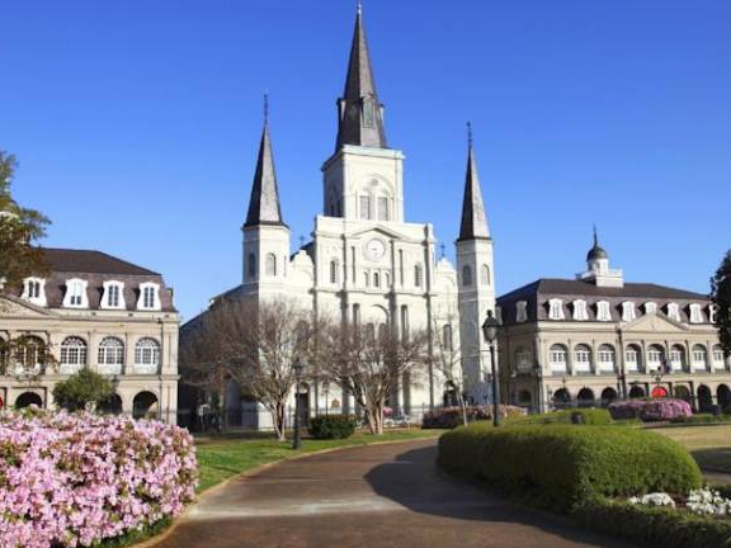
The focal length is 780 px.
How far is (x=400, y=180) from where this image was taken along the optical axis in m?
70.6

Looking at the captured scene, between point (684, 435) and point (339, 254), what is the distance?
133ft

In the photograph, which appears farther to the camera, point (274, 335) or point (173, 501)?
point (274, 335)

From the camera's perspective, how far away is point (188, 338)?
6595cm

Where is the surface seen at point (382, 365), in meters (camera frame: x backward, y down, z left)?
(-45.70, 5.42, -1.02)

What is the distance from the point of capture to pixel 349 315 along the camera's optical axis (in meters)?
64.3

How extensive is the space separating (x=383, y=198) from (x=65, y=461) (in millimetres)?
61305

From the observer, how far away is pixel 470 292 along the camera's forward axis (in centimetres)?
6825

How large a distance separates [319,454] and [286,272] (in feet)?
113

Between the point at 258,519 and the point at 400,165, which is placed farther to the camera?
the point at 400,165

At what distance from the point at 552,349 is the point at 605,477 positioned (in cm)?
5910

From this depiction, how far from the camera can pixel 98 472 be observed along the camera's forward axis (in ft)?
33.6

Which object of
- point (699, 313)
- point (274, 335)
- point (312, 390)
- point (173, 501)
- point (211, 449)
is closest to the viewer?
point (173, 501)

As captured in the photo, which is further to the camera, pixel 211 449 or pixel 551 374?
pixel 551 374

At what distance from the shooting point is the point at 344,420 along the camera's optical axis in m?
36.9

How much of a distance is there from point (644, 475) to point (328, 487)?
24.2 feet

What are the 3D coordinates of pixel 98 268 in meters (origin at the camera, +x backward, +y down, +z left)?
(-57.87, -0.42, 19.77)

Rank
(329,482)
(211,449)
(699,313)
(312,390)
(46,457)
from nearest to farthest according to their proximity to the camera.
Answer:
(46,457)
(329,482)
(211,449)
(312,390)
(699,313)

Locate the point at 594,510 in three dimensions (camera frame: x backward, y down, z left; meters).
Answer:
(-11.29, 3.47, -3.36)

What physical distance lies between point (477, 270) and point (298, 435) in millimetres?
40582

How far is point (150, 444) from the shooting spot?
37.8 ft

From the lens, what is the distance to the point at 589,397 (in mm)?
70683

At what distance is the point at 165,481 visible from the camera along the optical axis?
11.5m
